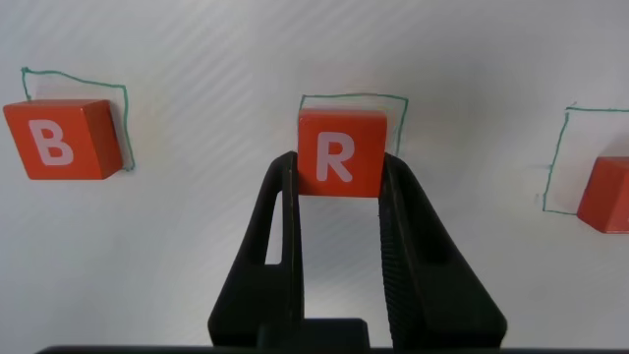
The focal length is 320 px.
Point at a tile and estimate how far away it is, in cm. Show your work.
Position in the image: (607, 195)
Opposite edges: (602, 154), (602, 232)
Size in pixels = 232 − 154 = 78 px
True size ≈ 3.2 cm
Distance = focal length × true size ÷ size in pixels = 320 × 3.2 ÷ 78 = 13.1 cm
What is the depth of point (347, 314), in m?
0.165
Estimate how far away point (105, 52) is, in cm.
11.9
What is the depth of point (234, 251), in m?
0.151
